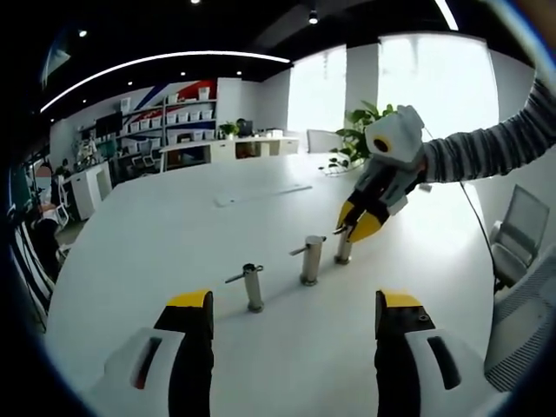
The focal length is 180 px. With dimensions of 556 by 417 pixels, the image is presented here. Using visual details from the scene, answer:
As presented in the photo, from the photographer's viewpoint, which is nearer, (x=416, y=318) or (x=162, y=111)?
(x=416, y=318)

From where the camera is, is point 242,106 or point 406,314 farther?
point 242,106

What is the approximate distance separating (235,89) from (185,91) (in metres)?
1.54

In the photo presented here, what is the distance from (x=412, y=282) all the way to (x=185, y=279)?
0.33m

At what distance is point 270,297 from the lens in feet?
0.67

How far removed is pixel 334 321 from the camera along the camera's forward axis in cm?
17.4

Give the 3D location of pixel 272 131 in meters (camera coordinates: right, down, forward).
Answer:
(-0.385, -1.746, 3.709)

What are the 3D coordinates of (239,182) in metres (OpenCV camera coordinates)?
(-0.176, -0.105, 0.617)

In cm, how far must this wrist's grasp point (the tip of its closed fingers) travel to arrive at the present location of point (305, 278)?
11.2

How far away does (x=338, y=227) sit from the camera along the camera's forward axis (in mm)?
254

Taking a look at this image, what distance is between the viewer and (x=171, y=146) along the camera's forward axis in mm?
2761

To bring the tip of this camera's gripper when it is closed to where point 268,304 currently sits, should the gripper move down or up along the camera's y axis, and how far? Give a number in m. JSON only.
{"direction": "down", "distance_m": 0.048}

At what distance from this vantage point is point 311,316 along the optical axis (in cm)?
18.0

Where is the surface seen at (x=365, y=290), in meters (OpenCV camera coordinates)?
(0.099, 0.103, 0.213)

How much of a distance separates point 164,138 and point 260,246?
5.01m

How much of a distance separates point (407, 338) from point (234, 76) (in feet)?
20.29

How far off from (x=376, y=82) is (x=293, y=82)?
8.035 ft

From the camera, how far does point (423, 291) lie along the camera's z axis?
198mm

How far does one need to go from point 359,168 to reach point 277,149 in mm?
2636

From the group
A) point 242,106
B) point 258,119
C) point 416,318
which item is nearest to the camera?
point 416,318

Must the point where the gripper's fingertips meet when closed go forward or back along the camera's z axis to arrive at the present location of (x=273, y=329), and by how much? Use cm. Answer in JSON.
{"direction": "forward", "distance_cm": 4.8}

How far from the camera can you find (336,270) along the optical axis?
0.25 m

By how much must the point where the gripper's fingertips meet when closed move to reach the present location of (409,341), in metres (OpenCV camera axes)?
(0.046, -0.005, -0.066)

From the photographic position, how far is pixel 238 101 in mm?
4623

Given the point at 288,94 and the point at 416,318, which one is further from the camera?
the point at 288,94

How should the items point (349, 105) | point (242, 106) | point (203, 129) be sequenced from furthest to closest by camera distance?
point (242, 106)
point (203, 129)
point (349, 105)

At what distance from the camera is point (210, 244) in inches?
11.41
